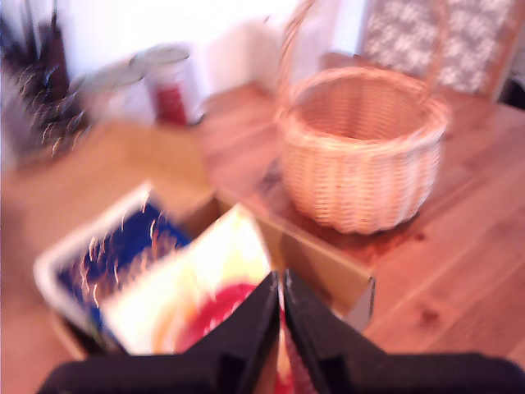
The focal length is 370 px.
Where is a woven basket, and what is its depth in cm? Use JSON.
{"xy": [363, 127], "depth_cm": 54.3}
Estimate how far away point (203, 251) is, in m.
0.28
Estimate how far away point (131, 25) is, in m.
0.62
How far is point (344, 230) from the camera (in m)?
0.41
